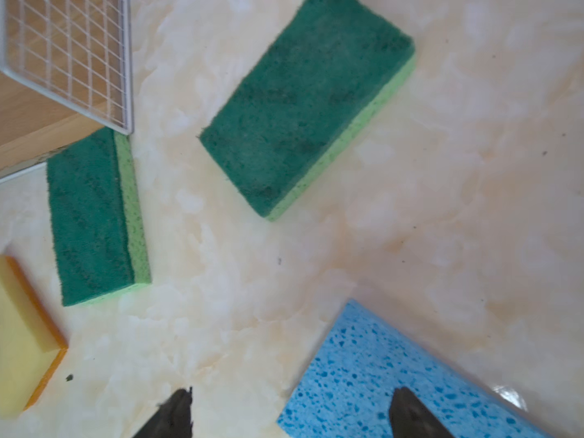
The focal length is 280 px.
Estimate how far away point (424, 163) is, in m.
0.150
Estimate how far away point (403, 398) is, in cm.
8.7
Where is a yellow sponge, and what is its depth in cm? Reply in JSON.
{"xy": [17, 345], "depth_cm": 22.0}
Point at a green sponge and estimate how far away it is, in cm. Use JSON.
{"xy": [337, 64], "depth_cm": 14.7}
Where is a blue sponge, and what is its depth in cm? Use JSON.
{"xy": [367, 361], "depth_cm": 14.3}
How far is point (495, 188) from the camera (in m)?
0.140
